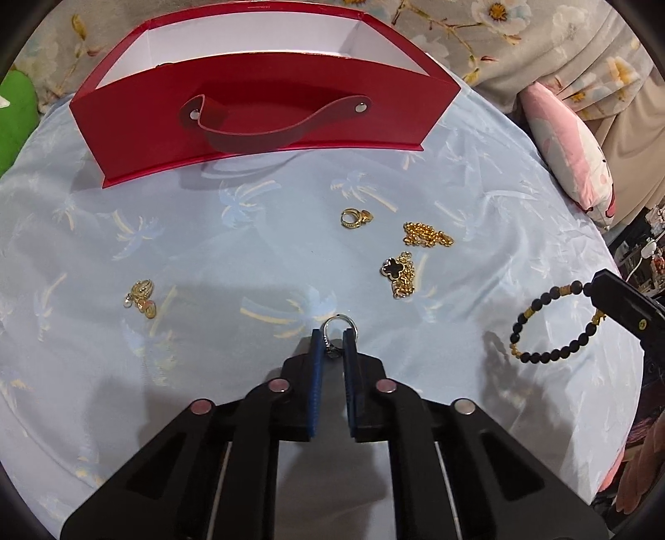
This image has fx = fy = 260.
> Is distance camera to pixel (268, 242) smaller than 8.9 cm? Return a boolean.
False
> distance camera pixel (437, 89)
Around 17.2 cm.
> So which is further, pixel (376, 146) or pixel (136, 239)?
Pixel (376, 146).
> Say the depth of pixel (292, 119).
Around 17.5 cm.
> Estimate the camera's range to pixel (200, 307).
Around 12.3 cm.
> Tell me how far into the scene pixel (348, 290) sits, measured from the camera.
Around 14.8 cm.
